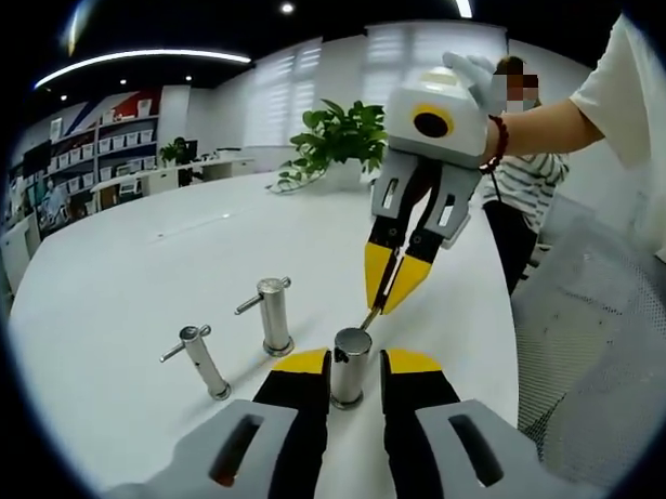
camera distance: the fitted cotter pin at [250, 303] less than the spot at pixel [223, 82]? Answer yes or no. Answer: Yes.
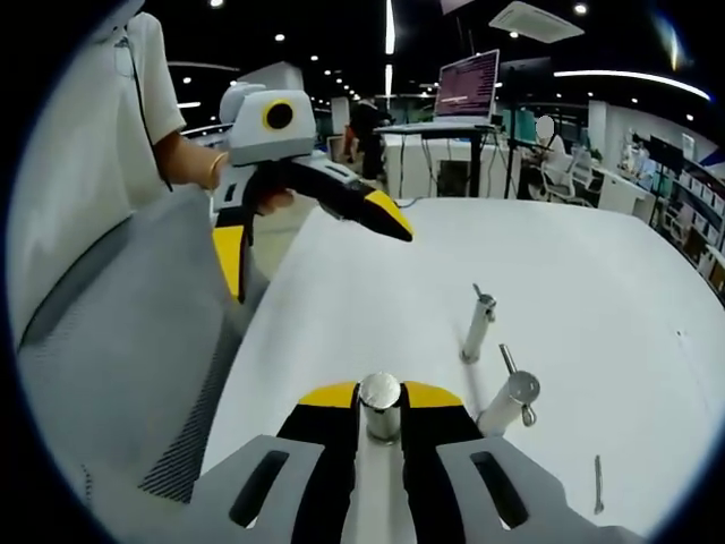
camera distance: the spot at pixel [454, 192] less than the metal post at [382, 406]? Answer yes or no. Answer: No.
